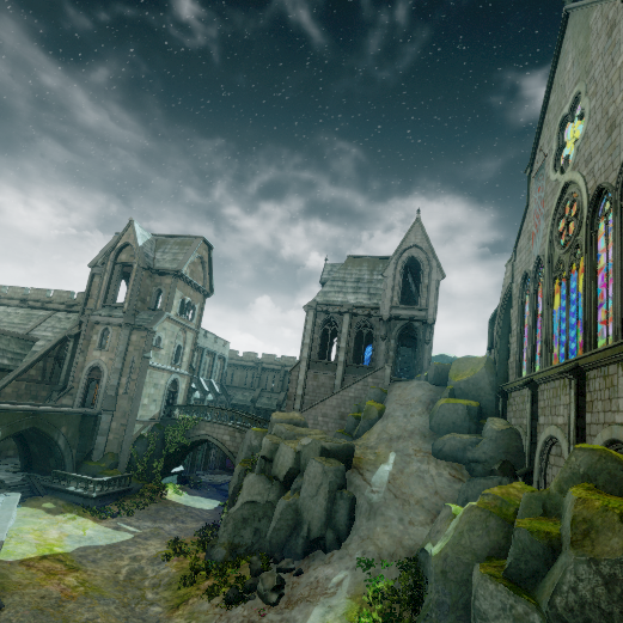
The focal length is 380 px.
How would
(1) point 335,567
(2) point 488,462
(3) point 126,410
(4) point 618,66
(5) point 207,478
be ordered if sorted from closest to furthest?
(1) point 335,567, (4) point 618,66, (2) point 488,462, (3) point 126,410, (5) point 207,478

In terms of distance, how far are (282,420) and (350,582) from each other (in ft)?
38.6

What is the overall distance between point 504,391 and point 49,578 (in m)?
25.6

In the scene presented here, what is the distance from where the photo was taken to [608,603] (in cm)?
744

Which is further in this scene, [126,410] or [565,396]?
[126,410]

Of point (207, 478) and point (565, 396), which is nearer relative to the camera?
point (565, 396)

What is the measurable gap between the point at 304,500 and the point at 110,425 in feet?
65.3

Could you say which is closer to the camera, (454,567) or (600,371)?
(454,567)

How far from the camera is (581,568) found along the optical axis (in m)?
7.91

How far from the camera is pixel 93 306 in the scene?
1301 inches

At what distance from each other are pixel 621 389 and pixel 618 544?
6.17m

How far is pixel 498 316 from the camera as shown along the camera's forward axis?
29584 mm

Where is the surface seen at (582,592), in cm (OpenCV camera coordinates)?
(568, 591, 775)

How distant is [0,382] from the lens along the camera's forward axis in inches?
1163

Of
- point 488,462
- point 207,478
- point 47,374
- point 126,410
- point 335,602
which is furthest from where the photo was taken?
point 207,478

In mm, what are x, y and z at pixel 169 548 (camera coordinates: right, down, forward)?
(-7867, 13098, 19945)

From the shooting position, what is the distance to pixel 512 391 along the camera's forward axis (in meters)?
23.3

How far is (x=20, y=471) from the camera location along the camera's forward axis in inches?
1047

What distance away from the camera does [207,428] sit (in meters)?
31.9

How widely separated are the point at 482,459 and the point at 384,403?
9.05 meters

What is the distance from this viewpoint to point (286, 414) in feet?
84.0

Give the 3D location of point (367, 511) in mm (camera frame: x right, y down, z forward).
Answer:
(2567, 9236, 17026)

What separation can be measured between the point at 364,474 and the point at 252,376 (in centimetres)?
3784
